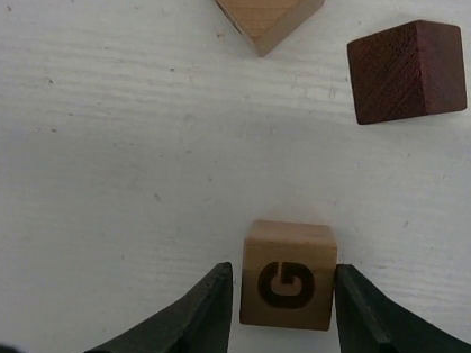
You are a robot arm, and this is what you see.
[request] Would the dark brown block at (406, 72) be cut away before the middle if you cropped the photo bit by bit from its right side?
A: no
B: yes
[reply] B
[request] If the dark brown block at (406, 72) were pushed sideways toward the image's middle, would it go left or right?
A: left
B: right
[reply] A
